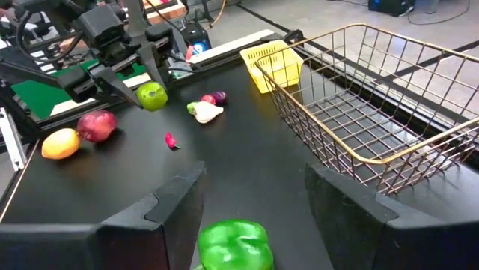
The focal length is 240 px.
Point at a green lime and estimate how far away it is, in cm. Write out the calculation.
Pixel: (152, 94)
Edge pixels: (146, 83), (159, 109)
Size in the image = √((159 - 146)² + (109 - 83)²) = 29 px
Physical size ≈ 4.2 cm
Depth = focal length × physical size / size in the image = 240 × 4.2 / 29 = 34.8 cm
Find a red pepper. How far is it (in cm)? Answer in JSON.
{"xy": [170, 141], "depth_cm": 48.8}
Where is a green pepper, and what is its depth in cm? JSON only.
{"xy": [233, 246], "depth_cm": 23.9}
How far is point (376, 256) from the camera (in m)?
0.062
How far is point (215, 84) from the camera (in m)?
0.650
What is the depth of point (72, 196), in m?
0.442
